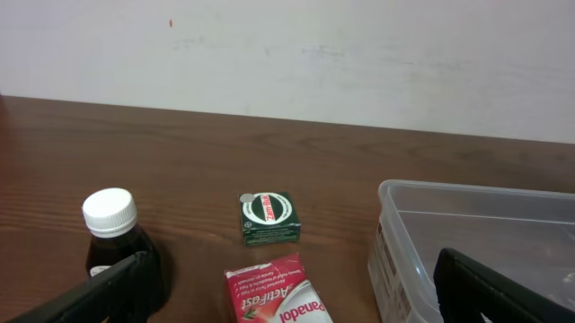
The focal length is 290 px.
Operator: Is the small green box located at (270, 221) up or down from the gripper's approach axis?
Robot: down
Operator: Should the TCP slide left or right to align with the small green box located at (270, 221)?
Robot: left
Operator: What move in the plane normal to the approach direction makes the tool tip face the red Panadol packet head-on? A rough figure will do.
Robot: 1 centimeter to the left, 13 centimeters down
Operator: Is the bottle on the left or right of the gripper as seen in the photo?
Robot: left
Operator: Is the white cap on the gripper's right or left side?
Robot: left
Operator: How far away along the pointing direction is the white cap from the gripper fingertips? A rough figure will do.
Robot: 9 centimeters
